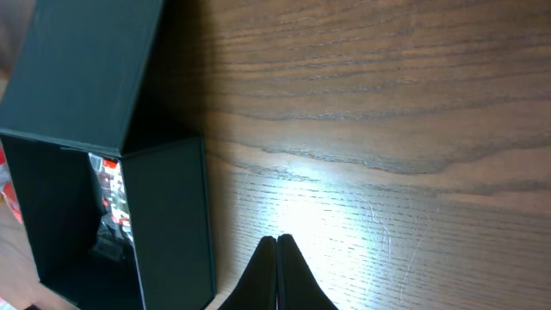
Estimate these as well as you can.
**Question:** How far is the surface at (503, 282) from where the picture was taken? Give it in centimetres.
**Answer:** 17 centimetres.

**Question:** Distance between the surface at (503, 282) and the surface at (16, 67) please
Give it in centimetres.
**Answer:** 44 centimetres.

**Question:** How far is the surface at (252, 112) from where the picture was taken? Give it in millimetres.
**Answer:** 222 millimetres.

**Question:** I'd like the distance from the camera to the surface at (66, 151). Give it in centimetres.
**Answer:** 32 centimetres.

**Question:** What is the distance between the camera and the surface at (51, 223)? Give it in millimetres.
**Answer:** 320 millimetres.

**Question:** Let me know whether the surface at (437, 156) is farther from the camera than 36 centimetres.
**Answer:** Nope.

